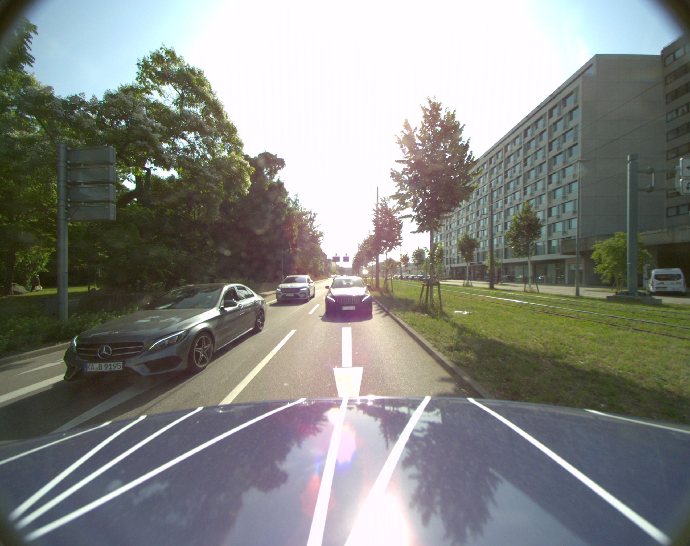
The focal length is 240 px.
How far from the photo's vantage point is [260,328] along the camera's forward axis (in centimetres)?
696

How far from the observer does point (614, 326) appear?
7.09 metres

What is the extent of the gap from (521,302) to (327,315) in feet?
34.5

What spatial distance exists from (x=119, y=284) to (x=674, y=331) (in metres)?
19.3

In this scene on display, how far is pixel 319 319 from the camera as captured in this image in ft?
29.8

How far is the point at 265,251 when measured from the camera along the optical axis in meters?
26.7

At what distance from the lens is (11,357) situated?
5.26 m

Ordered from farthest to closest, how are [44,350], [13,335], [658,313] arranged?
[658,313], [44,350], [13,335]

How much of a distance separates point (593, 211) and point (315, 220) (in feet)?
142

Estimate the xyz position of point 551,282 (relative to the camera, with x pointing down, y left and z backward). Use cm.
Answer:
(127, -3635, -4289)

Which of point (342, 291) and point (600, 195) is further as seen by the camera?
point (600, 195)

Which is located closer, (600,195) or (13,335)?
(13,335)

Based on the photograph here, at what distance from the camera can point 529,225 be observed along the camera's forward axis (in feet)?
60.5

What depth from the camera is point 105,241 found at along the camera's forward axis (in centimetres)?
1155

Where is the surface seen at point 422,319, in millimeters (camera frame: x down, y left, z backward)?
(1437, -2512, -8042)

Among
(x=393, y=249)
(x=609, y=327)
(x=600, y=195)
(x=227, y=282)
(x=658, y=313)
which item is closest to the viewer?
(x=609, y=327)

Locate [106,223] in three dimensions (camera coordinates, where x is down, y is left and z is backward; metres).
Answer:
(-1.53, 7.00, -7.07)

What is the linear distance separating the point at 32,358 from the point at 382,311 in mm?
9821

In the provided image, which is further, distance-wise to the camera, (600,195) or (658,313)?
(600,195)

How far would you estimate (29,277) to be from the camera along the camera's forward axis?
26304 millimetres

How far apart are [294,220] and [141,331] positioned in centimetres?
1916

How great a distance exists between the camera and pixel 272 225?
22.8m

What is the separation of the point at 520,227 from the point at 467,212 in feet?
189
